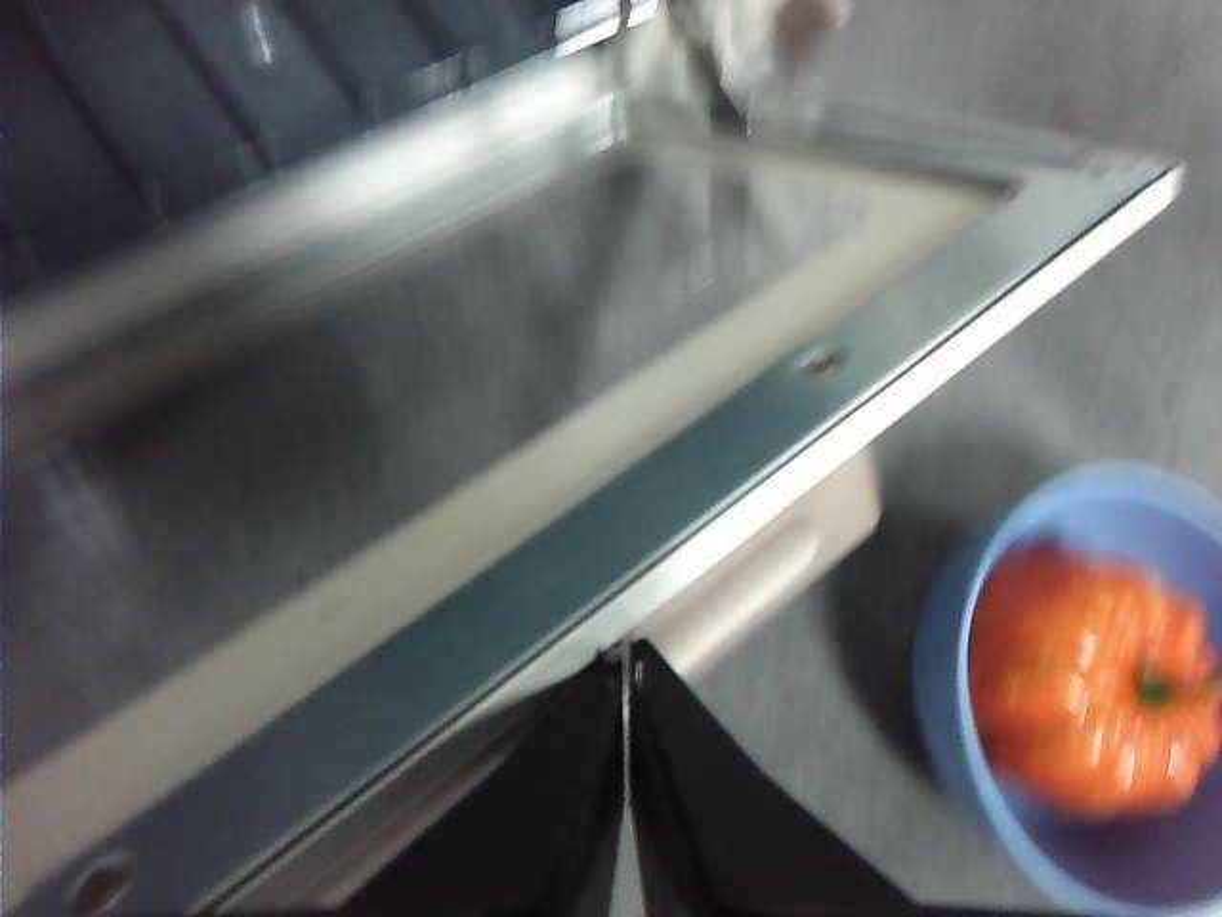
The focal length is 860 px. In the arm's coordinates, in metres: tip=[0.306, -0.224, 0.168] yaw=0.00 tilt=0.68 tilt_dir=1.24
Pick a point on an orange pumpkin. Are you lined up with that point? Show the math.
Orange pumpkin: at (1096, 688)
Where the gripper would land if lowered straight down: (507, 691)
Gap right in the image ≈ 0.173 m
Gap up in the image ≈ 0.000 m
Image right, in the arm's axes = (cos(yaw), sin(yaw)) = (cos(0.00), sin(0.00)) = (1.000, 0.000)
Image up, in the arm's axes = (-sin(yaw), cos(yaw)) = (0.000, 1.000)
Move = gap right × image right + gap up × image up = 0.173 × (1.000, 0.000) + 0.000 × (0.000, 1.000) = (0.173, 0.000) m
Goal = tip + move = (0.306, -0.224) + (0.173, 0.000) = (0.479, -0.224) m
Distance to move = √(0.173² + 0.000²) = 0.173 m
Lined up (within 0.02 m)? 0.173 ≥ 0.02, so no
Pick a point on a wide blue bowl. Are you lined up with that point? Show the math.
Wide blue bowl: at (1138, 514)
Where the gripper would land if lowered straight down: (507, 691)
Gap right in the image ≈ 0.206 m
Gap up in the image ≈ 0.056 m
Image right, in the arm's axes = (cos(yaw), sin(yaw)) = (cos(0.00), sin(0.00)) = (1.000, 0.000)
Image up, in the arm's axes = (-sin(yaw), cos(yaw)) = (0.000, 1.000)
Move = gap right × image right + gap up × image up = 0.206 × (1.000, 0.000) + 0.056 × (0.000, 1.000) = (0.206, 0.056) m
Goal = tip + move = (0.306, -0.224) + (0.206, 0.056) = (0.512, -0.168) m
Distance to move = √(0.206² + 0.056²) = 0.213 m
Lined up (within 0.02 m)? 0.213 ≥ 0.02, so no
